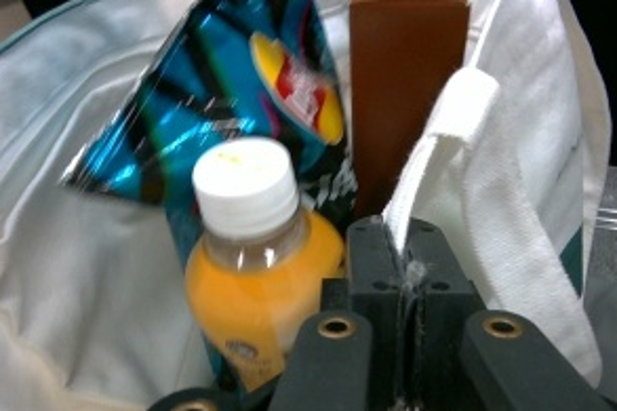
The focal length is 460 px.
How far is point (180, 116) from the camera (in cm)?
15.9
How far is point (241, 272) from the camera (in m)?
0.146
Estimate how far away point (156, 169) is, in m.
0.157
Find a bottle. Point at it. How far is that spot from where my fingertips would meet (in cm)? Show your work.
Where the fingertips would meet: at (392, 251), depth ≈ 11.4 cm
Bottle: at (268, 249), depth ≈ 14.6 cm
Ahead = object depth − fingertip depth = 14.6 − 11.4 = 3.2 cm
Right of the fingertips ≈ -3.7 cm
Down from the fingertips ≈ 0.2 cm
Distance = √(ahead² + right² + down²) = √(3.2² + (-3.7)² + 0.2²) = 4.9 cm
